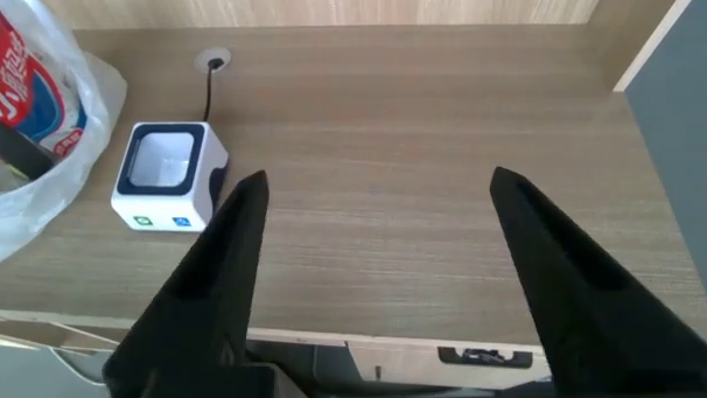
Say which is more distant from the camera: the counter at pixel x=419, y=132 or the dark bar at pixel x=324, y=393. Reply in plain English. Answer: As for the counter at pixel x=419, y=132 and the dark bar at pixel x=324, y=393, the farther away is the dark bar.
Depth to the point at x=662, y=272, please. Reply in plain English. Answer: The point at x=662, y=272 has a depth from the camera of 40.2 centimetres.
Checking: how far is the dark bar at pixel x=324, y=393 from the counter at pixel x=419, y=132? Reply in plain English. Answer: A string stretched from the dark bar at pixel x=324, y=393 to the counter at pixel x=419, y=132 would measure 77.0 centimetres.
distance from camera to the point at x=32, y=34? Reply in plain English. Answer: The estimated depth of the point at x=32, y=34 from the camera is 48.8 centimetres.
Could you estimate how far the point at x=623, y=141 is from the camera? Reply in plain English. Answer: The estimated depth of the point at x=623, y=141 from the camera is 48.1 centimetres.
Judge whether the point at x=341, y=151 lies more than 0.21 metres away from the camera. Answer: yes
